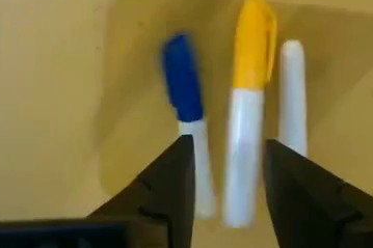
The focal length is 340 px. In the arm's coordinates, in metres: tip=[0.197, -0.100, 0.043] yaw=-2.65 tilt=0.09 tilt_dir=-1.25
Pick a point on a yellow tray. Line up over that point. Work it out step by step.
Yellow tray: at (34, 60)
Going straight down, the gripper lands at: (232, 148)
Gap right in the picture ≈ -0.086 m
Gap up in the picture ≈ 0.022 m
Picture right, in the arm's axes = (cos(yaw), sin(yaw)) = (cos(-2.65), sin(-2.65)) = (-0.882, -0.472)
Picture up, in the arm's axes = (-sin(yaw), cos(yaw)) = (0.472, -0.882)
Move = gap right × picture right + gap up × picture up = -0.086 × (-0.882, -0.472) + 0.022 × (0.472, -0.882) = (0.086, 0.021) m
New position = tip + move = (0.197, -0.100) + (0.086, 0.021) = (0.283, -0.079) m
Distance to move = √(0.086² + 0.021²) = 0.089 m
Lined up already (within 0.02 m)? 0.089 ≥ 0.02, so no
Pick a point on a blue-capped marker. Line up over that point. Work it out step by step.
Blue-capped marker: at (180, 85)
Going straight down, the gripper lands at: (232, 148)
Gap right in the picture ≈ -0.018 m
Gap up in the picture ≈ 0.014 m
Picture right, in the arm's axes = (cos(yaw), sin(yaw)) = (cos(-2.65), sin(-2.65)) = (-0.882, -0.472)
Picture up, in the arm's axes = (-sin(yaw), cos(yaw)) = (0.472, -0.882)
Move = gap right × picture right + gap up × picture up = -0.018 × (-0.882, -0.472) + 0.014 × (0.472, -0.882) = (0.022, -0.004) m
New position = tip + move = (0.197, -0.100) + (0.022, -0.004) = (0.219, -0.104) m
Distance to move = √(0.022² + (-0.004)²) = 0.022 m
Lined up already (within 0.02 m)? 0.022 ≥ 0.02, so no
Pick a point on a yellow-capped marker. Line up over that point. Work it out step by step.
Yellow-capped marker: at (250, 60)
Going straight down, the gripper lands at: (232, 148)
Gap right in the picture ≈ 0.007 m
Gap up in the picture ≈ 0.027 m
Picture right, in the arm's axes = (cos(yaw), sin(yaw)) = (cos(-2.65), sin(-2.65)) = (-0.882, -0.472)
Picture up, in the arm's axes = (-sin(yaw), cos(yaw)) = (0.472, -0.882)
Move = gap right × picture right + gap up × picture up = 0.007 × (-0.882, -0.472) + 0.027 × (0.472, -0.882) = (0.007, -0.027) m
New position = tip + move = (0.197, -0.100) + (0.007, -0.027) = (0.204, -0.127) m
Distance to move = √(0.007² + (-0.027)²) = 0.028 m
Lined up already (within 0.02 m)? 0.028 ≥ 0.02, so no
